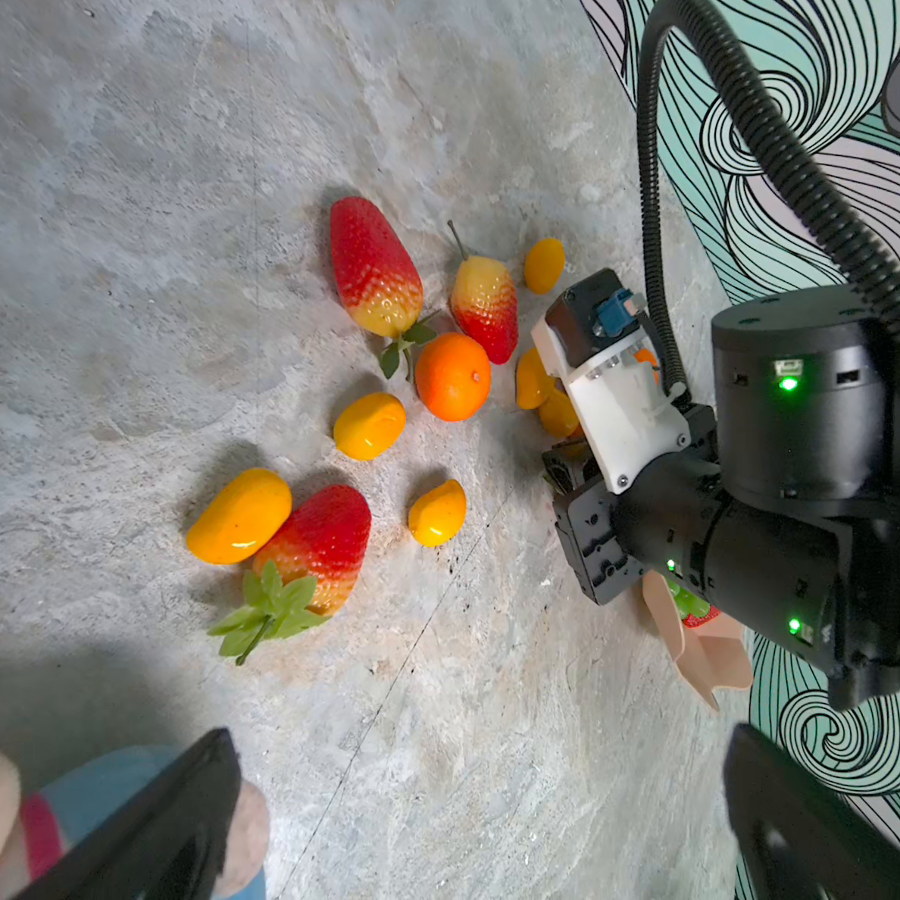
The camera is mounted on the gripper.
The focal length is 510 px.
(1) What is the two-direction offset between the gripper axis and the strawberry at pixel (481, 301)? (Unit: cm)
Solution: left 0.1 and up 3.2
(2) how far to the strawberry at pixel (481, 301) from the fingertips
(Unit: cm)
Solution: 22.4
